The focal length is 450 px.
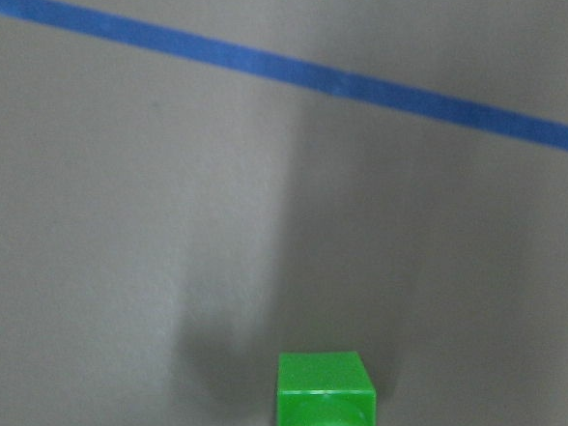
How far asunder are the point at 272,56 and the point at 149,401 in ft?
0.473

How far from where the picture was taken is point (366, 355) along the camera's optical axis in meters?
0.177

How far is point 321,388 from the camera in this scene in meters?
0.141

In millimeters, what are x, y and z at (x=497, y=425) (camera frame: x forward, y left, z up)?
(178, -86, -86)

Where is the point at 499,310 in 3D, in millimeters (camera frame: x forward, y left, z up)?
(178, -86, -39)

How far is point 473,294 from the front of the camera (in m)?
0.178

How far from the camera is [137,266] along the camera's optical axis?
6.89 inches

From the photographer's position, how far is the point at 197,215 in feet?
0.577

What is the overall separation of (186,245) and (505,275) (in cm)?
12.7

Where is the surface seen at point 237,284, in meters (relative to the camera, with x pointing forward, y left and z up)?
(0.176, 0.018, -0.028)

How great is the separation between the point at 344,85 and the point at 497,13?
6.9cm

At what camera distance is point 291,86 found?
0.581 ft

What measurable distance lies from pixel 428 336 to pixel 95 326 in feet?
0.431

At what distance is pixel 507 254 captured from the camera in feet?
0.584

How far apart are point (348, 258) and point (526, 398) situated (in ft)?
0.303

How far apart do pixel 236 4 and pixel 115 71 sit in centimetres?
5.4

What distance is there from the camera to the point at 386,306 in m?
0.177

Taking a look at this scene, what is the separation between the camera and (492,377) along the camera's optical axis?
178 mm
